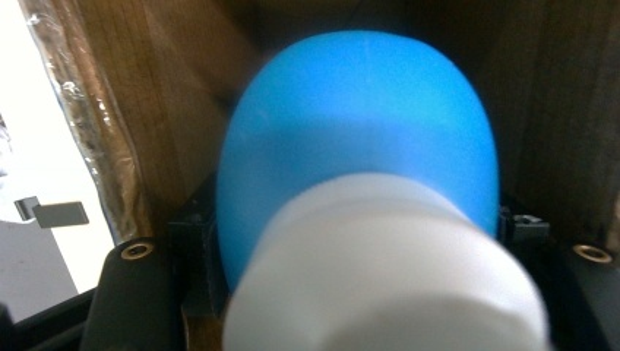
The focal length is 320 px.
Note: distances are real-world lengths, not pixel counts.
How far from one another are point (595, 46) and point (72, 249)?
0.366m

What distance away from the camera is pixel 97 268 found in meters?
0.293

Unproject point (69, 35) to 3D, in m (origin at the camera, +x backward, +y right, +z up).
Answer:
(-0.052, -0.040, 0.023)

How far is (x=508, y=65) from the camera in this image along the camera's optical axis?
0.296 feet

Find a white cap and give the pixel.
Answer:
(377,256)

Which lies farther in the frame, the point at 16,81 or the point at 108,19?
the point at 16,81

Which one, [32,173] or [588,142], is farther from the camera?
[32,173]

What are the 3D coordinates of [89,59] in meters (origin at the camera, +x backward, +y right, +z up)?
(-0.055, -0.038, 0.020)

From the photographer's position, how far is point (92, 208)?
0.892ft

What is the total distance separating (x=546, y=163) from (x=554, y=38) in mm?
30

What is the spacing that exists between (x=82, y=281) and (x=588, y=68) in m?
0.380

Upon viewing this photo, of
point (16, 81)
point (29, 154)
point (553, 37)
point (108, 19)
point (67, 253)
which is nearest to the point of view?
point (108, 19)

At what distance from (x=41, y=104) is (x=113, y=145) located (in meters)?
0.249

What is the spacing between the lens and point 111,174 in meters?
0.061

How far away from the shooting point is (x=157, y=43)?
0.068 meters

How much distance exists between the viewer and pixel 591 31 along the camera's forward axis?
0.214 feet

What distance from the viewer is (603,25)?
0.063m

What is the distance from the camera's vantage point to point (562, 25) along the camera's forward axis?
2.83 inches
